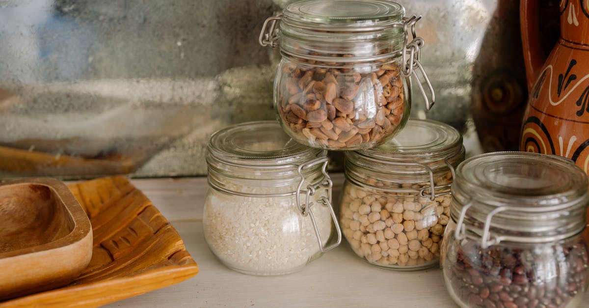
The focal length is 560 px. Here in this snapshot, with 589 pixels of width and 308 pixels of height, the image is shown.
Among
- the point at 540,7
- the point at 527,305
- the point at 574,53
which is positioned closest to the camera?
the point at 527,305

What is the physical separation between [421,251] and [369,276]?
2.7 inches

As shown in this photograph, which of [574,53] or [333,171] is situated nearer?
[574,53]

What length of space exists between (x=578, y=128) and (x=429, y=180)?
17 cm

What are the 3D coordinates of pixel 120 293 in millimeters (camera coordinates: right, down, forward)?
(-183, 146, 586)

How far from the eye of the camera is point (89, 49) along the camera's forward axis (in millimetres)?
806

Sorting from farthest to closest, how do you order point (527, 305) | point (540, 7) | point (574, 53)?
point (540, 7) > point (574, 53) > point (527, 305)

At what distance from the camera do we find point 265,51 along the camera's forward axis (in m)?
0.81

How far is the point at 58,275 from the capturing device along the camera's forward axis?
22.7 inches

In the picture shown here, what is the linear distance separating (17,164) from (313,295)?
52 cm

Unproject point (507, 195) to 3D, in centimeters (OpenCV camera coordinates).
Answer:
(20, 4, 53)

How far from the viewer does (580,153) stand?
626mm

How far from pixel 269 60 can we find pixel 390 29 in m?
0.25

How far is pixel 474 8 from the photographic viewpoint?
31.5 inches

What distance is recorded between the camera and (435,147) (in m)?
0.67

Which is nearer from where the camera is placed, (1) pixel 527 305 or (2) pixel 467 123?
(1) pixel 527 305

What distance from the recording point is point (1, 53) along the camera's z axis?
80cm

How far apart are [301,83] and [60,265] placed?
0.32m

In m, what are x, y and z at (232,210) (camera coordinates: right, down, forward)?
(-0.07, 0.07, 0.66)

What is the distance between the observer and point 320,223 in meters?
0.68

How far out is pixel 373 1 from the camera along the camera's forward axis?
27.0 inches

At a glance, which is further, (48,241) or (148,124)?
(148,124)

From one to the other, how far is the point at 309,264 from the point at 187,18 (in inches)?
15.3
